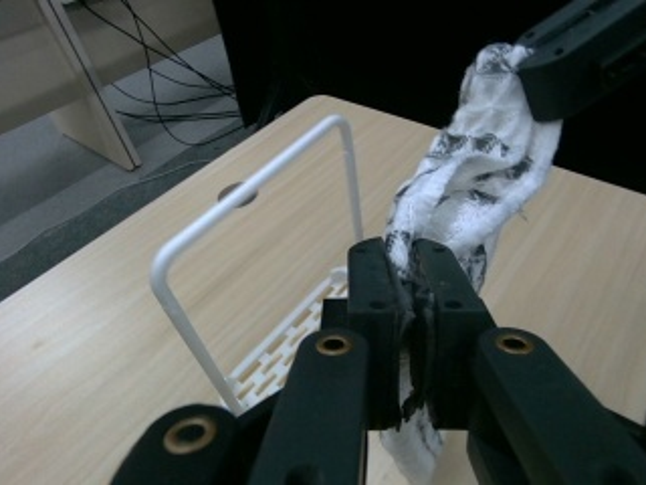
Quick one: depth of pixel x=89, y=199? about 1.629 m
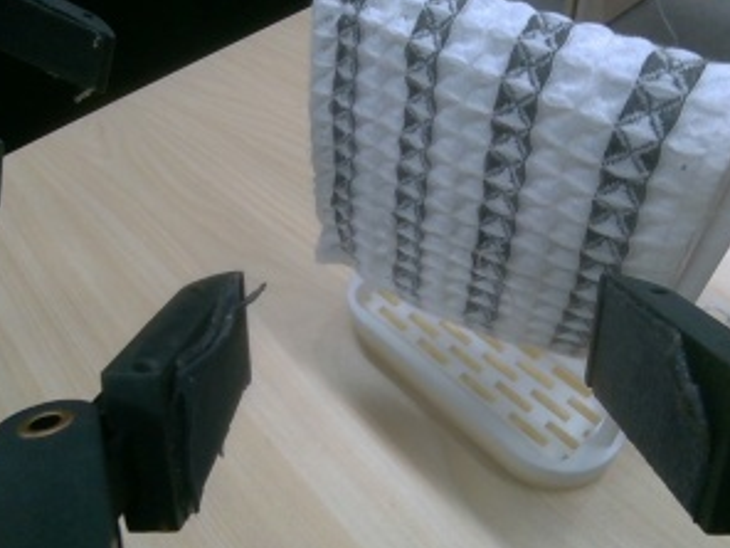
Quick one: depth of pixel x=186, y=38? about 1.067 m
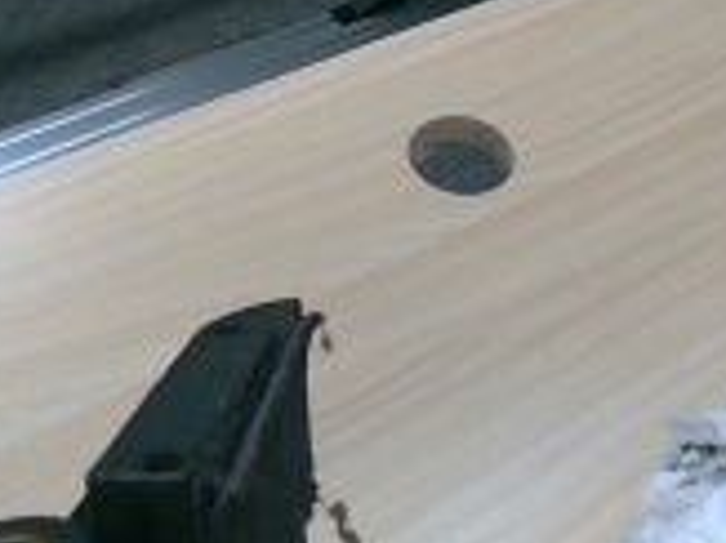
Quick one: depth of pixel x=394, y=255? about 0.407 m
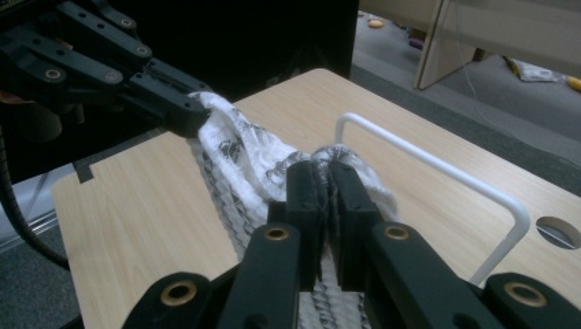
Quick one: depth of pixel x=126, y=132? about 1.288 m
